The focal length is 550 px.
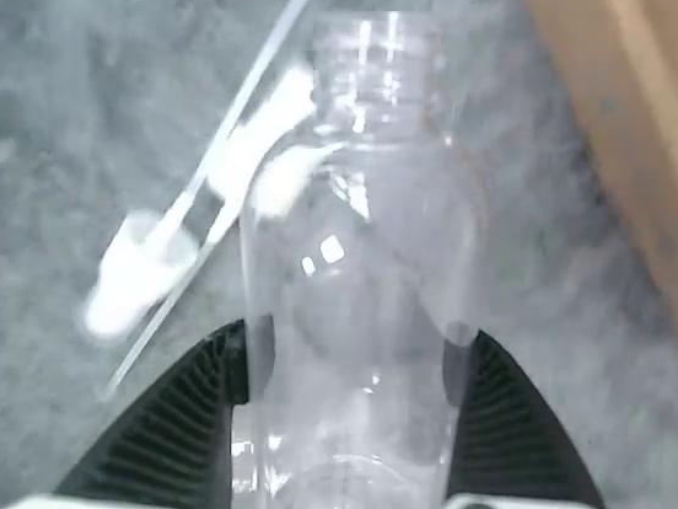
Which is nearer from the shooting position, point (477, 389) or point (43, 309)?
point (477, 389)

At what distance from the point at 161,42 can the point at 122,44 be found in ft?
0.037

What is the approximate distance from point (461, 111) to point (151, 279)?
0.113 m

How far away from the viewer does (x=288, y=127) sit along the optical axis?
169 millimetres

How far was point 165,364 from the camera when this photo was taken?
0.198 m

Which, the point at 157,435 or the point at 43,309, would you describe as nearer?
the point at 157,435

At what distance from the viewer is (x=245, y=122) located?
168mm

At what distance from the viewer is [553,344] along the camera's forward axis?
0.657 feet

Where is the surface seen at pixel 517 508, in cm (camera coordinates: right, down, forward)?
(2.5, 3.5, 7.7)

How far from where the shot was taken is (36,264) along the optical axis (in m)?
0.183

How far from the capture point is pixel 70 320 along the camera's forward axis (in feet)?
0.625

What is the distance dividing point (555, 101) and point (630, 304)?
7.9 centimetres

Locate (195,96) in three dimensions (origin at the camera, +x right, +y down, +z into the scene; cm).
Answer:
(-4.3, -4.7, 16.5)

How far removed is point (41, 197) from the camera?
0.174 m

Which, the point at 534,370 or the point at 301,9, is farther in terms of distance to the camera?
the point at 534,370

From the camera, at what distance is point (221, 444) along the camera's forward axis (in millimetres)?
98

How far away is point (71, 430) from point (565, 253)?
18.8cm
